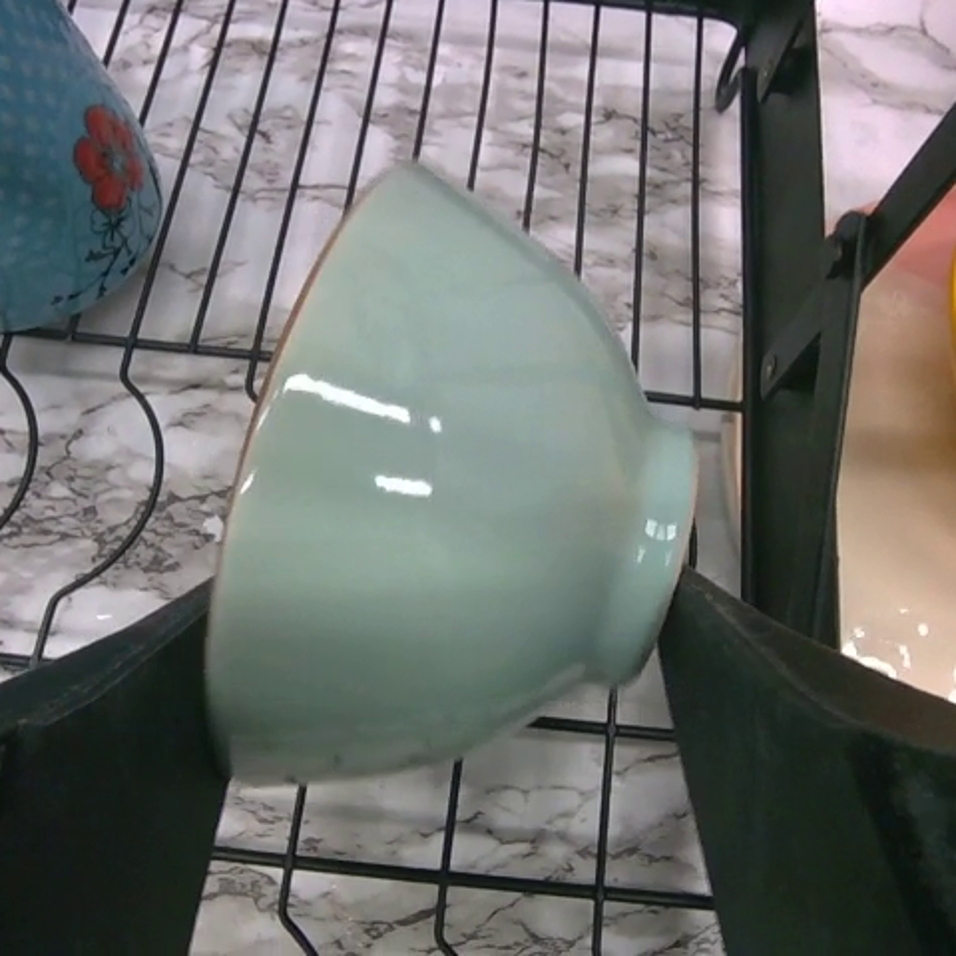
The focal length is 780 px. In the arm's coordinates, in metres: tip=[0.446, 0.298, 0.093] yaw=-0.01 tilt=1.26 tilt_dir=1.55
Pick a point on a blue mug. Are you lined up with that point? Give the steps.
Blue mug: at (0, 178)
Going straight down, the gripper lands at: (455, 585)
Offset right in the picture ~ -0.103 m
Offset up in the picture ~ 0.094 m
Picture right, in the arm's axes = (cos(yaw), sin(yaw)) = (cos(-0.01), sin(-0.01)) = (1.000, -0.010)
Picture up, in the arm's axes = (-sin(yaw), cos(yaw)) = (0.010, 1.000)
Move = offset right * picture right + offset up * picture up = -0.103 * (1.000, -0.010) + 0.094 * (0.010, 1.000) = (-0.102, 0.095) m
Goal = tip + move = (0.446, 0.298) + (-0.102, 0.095) = (0.344, 0.393) m
Distance to move = sqrt((-0.102)**2 + 0.095**2) = 0.139 m
Lined up (within 0.02 m)? 0.139 >= 0.02, so no
